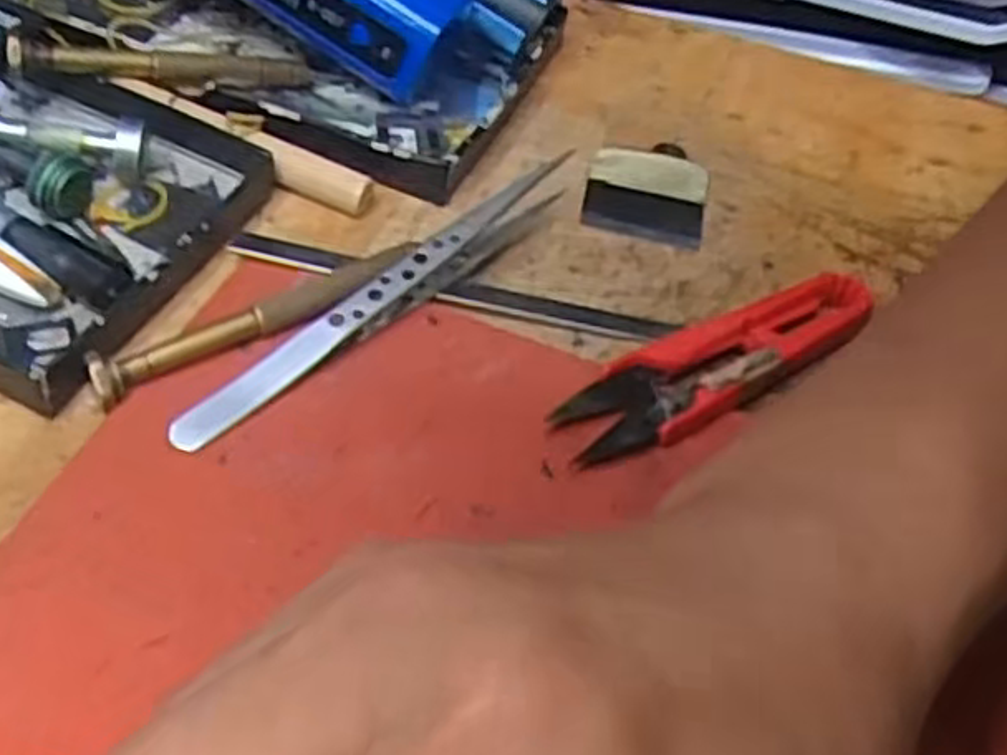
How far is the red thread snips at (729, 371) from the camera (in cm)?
27.6
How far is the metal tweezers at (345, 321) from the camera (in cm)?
28.0
